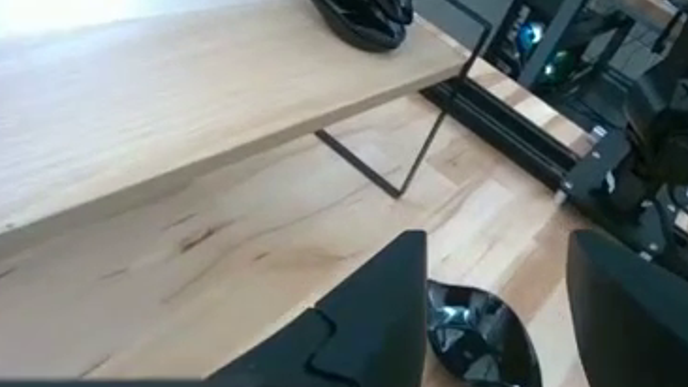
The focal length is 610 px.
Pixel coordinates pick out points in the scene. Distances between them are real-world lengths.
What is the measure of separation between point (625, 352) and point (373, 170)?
49.4cm

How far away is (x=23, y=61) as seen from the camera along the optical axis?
11.39 inches

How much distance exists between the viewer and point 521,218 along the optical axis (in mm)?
591

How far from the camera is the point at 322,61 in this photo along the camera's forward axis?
0.380m

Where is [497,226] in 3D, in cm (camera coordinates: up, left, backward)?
(-3.1, -14.7, -57.0)

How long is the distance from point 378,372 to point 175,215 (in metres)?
0.406

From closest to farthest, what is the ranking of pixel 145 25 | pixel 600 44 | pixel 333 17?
1. pixel 145 25
2. pixel 333 17
3. pixel 600 44

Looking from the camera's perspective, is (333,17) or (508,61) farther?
(508,61)

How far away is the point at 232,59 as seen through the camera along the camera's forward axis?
348 millimetres

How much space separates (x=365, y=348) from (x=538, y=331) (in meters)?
0.453

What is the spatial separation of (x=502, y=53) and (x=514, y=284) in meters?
2.184

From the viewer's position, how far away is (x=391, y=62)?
41.1 cm

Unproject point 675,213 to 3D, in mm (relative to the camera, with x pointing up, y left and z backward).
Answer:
(-24, -378, -647)

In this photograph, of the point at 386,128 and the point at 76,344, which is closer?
the point at 76,344

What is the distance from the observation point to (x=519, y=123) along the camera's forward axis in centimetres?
70.9

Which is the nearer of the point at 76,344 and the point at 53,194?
the point at 53,194

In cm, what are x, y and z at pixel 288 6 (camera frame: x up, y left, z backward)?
(12.8, 3.7, -42.0)

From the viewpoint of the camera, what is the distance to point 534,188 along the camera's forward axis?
642mm

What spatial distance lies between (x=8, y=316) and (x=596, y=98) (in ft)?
8.933

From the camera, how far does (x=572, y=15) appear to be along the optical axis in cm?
188.0

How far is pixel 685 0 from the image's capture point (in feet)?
5.417

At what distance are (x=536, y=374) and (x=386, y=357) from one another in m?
0.379

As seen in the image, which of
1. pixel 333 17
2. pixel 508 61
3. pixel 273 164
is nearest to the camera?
pixel 333 17
